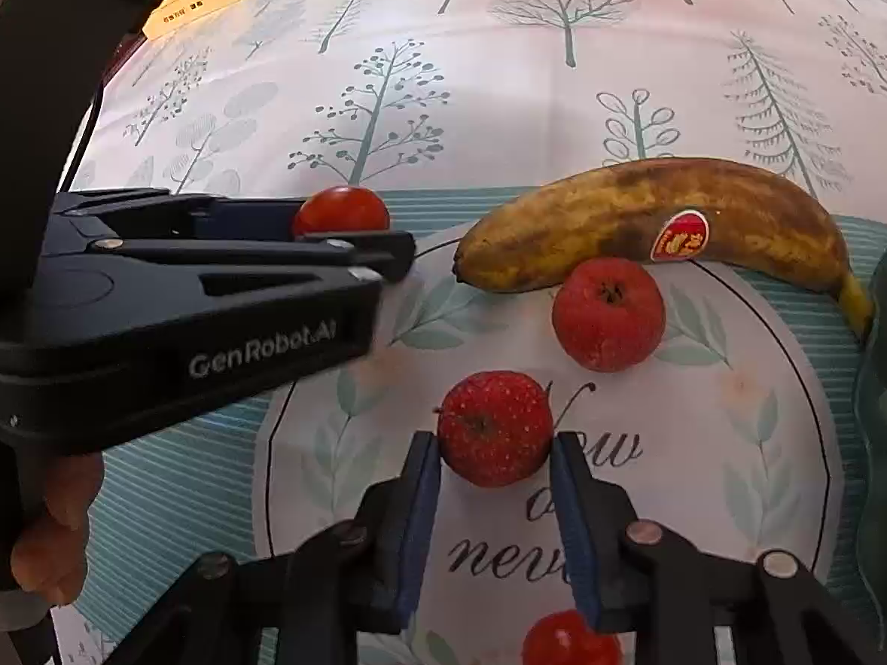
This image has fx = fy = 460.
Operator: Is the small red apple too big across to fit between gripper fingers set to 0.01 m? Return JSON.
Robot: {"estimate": true}
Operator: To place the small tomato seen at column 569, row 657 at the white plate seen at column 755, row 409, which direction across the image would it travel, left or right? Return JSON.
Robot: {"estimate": "right"}
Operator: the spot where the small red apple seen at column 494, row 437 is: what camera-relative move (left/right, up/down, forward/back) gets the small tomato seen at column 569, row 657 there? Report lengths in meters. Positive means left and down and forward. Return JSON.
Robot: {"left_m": 0.019, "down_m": -0.057, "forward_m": 0.022}
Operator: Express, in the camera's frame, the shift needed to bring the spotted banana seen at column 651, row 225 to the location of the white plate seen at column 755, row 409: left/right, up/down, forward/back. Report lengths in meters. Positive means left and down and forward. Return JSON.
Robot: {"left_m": -0.038, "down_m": 0.059, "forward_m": -0.002}
